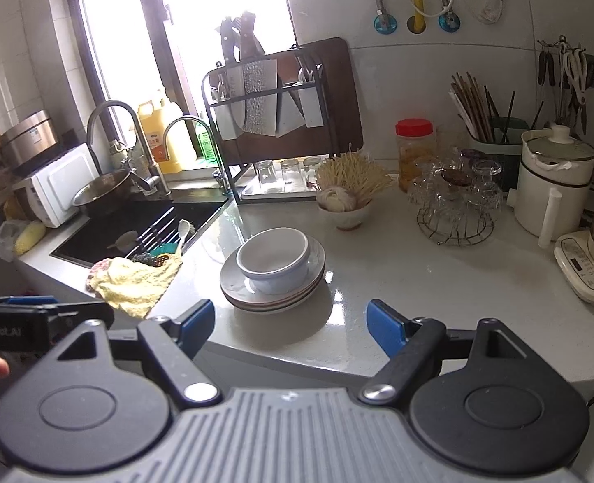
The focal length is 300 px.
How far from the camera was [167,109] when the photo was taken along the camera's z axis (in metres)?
0.961

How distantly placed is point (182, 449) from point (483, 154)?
2.203 feet

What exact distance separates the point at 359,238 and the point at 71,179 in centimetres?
121.6

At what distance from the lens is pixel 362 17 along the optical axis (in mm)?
575

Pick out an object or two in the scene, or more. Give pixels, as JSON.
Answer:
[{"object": "window", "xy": [188, 38]}]

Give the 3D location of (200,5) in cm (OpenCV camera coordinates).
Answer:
(-32.1, -78.4, 75.1)

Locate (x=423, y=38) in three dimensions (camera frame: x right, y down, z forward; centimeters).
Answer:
(30.5, -47.8, 55.7)

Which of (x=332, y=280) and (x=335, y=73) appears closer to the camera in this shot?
(x=332, y=280)

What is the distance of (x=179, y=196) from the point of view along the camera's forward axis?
3.282 feet

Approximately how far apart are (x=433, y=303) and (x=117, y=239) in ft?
4.042

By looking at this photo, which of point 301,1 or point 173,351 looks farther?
point 301,1

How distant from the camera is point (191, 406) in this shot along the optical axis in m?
0.052

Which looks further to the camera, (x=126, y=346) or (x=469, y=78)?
(x=469, y=78)

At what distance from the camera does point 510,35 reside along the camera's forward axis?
0.457 metres

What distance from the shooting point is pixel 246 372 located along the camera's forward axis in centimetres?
47.4

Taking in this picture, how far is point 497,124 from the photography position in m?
0.567

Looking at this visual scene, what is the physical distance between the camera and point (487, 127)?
22.15 inches

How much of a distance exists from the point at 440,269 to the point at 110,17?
1.591m
